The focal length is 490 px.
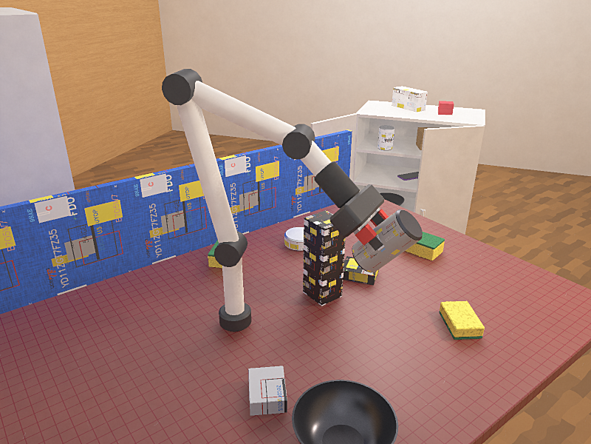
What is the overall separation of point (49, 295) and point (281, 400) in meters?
0.751

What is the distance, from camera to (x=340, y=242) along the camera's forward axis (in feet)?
3.484

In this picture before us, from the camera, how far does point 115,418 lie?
81.7 centimetres

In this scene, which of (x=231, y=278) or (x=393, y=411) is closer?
(x=393, y=411)

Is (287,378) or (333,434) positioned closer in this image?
(333,434)

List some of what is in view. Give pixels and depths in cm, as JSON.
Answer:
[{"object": "box", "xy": [267, 391], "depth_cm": 83.5}, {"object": "sponge", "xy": [428, 246], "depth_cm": 127.6}, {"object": "can", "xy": [295, 239], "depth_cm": 131.4}]

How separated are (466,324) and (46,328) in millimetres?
881

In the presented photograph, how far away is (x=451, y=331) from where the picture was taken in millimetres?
1018

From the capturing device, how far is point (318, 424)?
79.8 centimetres

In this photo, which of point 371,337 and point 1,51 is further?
point 1,51

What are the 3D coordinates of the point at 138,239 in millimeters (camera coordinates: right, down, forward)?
(-434, 48, 1342)

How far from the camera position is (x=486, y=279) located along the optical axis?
120.7cm

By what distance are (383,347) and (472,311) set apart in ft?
0.714

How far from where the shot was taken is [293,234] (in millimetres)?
1337

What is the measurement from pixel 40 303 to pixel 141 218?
0.335 meters

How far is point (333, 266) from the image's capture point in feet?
3.537

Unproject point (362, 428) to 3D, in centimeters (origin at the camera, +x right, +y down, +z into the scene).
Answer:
(11.0, 33.8, 79.6)

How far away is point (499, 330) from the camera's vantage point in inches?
40.57
